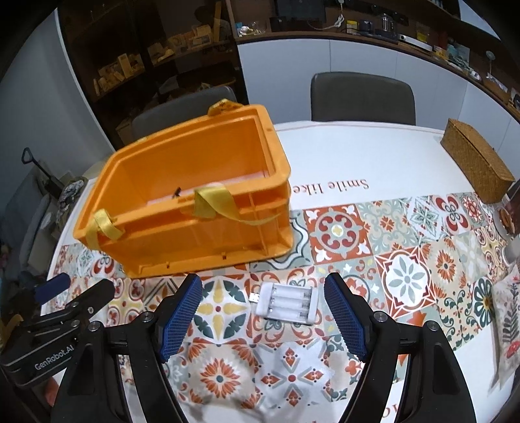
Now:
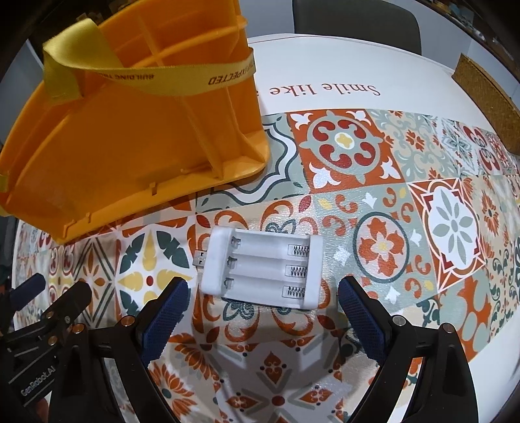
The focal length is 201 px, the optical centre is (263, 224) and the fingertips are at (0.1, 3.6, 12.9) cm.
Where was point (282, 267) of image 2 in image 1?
[297, 303]
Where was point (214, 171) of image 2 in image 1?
[263, 251]
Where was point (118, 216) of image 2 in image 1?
[194, 268]
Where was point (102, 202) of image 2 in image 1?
[182, 257]
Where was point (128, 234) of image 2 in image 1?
[201, 280]
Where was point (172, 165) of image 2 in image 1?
[238, 244]
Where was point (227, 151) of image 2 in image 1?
[271, 240]
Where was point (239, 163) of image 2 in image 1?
[277, 247]
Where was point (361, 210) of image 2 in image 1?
[341, 274]
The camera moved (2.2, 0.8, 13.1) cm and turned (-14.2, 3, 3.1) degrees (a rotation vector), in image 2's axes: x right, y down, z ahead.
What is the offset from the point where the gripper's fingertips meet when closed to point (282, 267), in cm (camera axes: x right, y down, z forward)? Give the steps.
Same point in image 1: (297, 303)
Lens distortion: too large to triangulate
Estimated depth ~ 12.7 cm
Right of the camera = (x - centre x) * depth / focal length = (282 - 263) * 12.7 / 201 = 1.2 cm
Down from the camera = (y - centre y) * depth / focal length = (267 - 224) * 12.7 / 201 = 2.7 cm
From the fingertips = (right, down, depth) - fingertips = (1.2, 2.7, 12.7) - (0.1, 3.6, 12.9) = (1.1, -0.9, -0.2) cm
Between the fingers? yes
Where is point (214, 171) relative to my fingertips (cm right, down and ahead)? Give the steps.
Same point in image 1: (263, 251)
Lens distortion: too large to triangulate
Estimated depth ~ 14.4 cm
Right of the camera ~ -3.7 cm
Down from the camera ~ -3.9 cm
From the fingertips = (right, down, depth) - fingertips = (-3.7, -3.9, 14.4) - (0.1, 3.6, 12.9) = (-3.8, -7.5, 1.5) cm
Between the fingers? no
